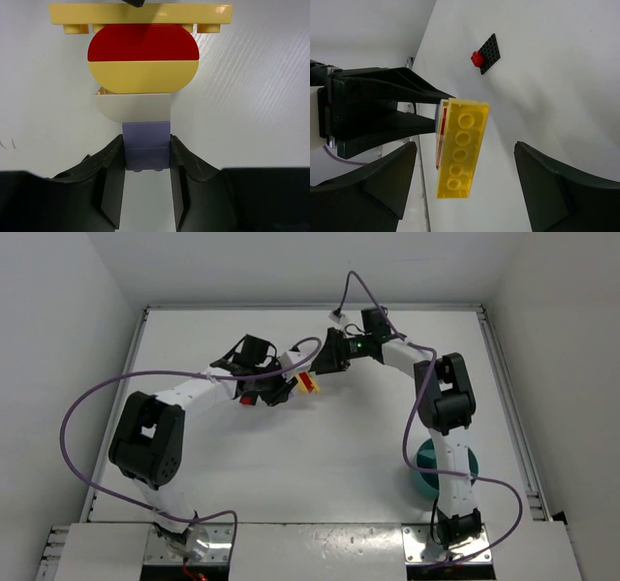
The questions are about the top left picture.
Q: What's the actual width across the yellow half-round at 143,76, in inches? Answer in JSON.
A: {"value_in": 0.7}
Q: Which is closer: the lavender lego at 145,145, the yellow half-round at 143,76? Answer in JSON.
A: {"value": "yellow half-round"}
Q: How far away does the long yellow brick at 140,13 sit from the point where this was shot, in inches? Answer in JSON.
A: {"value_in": 3.9}
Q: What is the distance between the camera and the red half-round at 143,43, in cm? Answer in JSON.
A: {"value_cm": 10.3}
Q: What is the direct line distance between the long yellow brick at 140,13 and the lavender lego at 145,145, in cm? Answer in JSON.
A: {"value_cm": 8.1}
